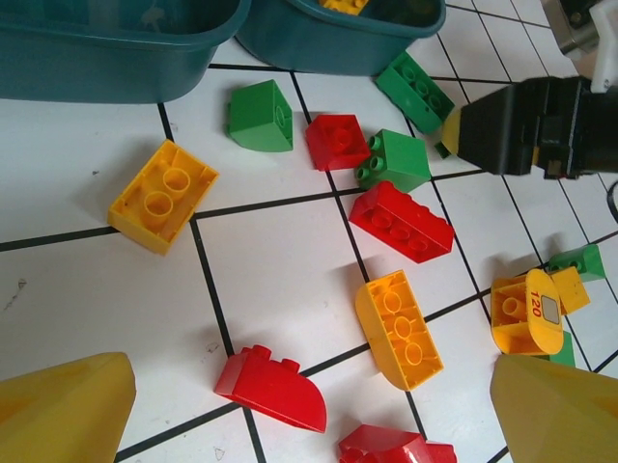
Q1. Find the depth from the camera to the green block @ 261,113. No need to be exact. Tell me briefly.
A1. 0.22 metres from the camera.

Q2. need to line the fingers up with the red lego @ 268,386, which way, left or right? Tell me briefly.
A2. I'd say left.

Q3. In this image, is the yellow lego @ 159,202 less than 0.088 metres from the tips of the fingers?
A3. No

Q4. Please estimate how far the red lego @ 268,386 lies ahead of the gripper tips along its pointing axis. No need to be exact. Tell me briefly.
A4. About 0.05 metres along the axis.

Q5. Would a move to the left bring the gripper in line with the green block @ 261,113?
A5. Yes

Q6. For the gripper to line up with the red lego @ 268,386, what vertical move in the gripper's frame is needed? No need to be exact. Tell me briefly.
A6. Looks like 0.06 metres down.

